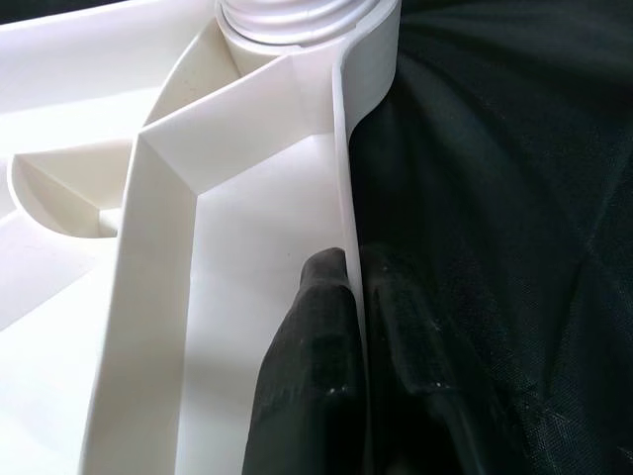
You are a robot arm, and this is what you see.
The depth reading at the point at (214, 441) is 10.7 centimetres.
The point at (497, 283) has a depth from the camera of 11.9 centimetres.
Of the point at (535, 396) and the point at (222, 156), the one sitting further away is the point at (222, 156).
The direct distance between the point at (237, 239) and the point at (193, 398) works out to 4.8 centimetres.
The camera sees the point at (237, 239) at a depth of 12.9 centimetres.
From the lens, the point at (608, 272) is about 11.5 centimetres away.
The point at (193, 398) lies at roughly 11.4 centimetres from the camera.
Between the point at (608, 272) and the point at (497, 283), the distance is 3.1 centimetres.
